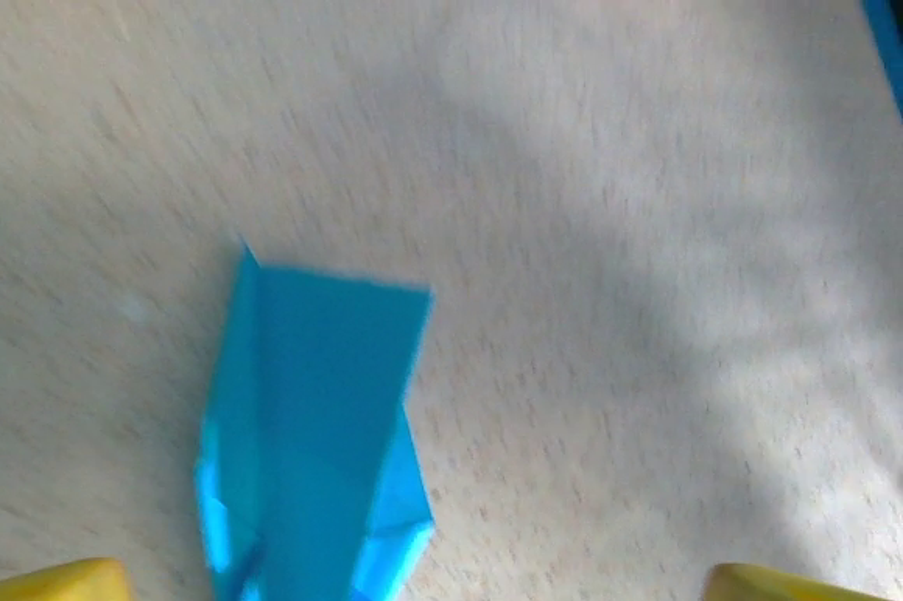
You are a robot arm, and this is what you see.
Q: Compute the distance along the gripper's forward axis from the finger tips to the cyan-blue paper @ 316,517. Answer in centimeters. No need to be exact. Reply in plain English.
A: Ignoring sideways offset, the cyan-blue paper @ 316,517 is ahead of the fingertips along the gripper's axis by 9 cm.
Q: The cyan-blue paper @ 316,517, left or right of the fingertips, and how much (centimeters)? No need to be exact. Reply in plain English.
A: The arm's lateral step to align the jaws with the cyan-blue paper @ 316,517 is 3 cm left.
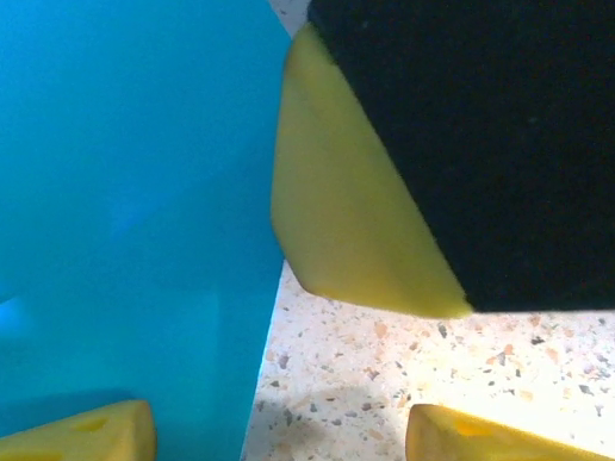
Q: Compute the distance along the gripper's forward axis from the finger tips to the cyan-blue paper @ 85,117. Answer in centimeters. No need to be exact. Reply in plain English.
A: Ignoring sideways offset, the cyan-blue paper is ahead of the fingertips along the gripper's axis by 5 cm.
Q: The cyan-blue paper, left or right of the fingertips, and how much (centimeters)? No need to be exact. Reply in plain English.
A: The arm's lateral step to align the jaws with the cyan-blue paper is 5 cm left.
